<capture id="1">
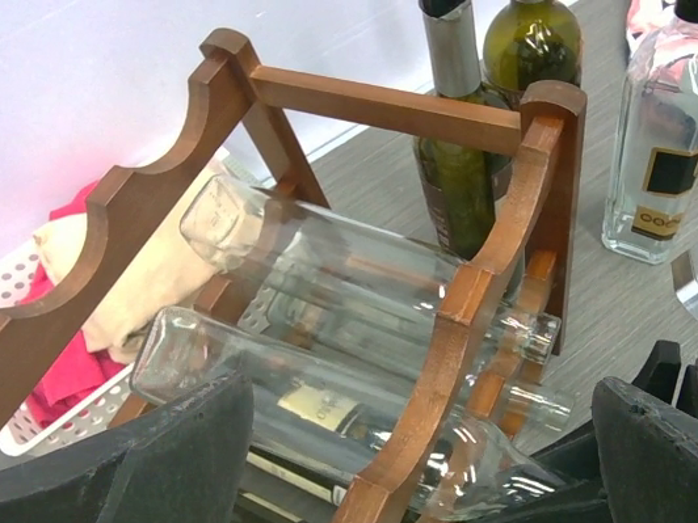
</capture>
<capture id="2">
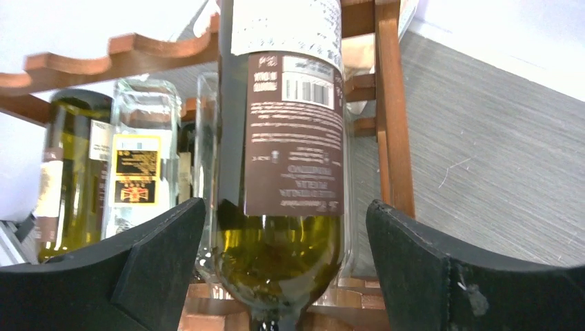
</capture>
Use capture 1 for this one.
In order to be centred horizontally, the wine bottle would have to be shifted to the left.
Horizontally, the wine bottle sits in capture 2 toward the left.
